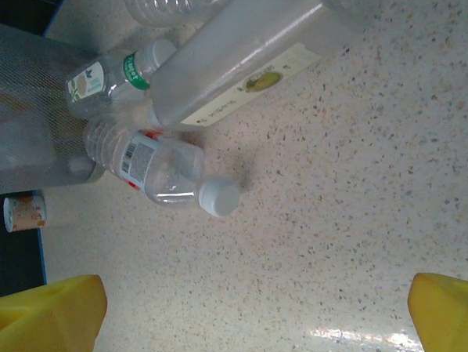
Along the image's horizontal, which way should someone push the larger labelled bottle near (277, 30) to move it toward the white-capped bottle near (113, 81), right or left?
left

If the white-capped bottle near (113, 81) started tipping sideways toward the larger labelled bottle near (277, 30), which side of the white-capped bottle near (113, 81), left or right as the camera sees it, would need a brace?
right

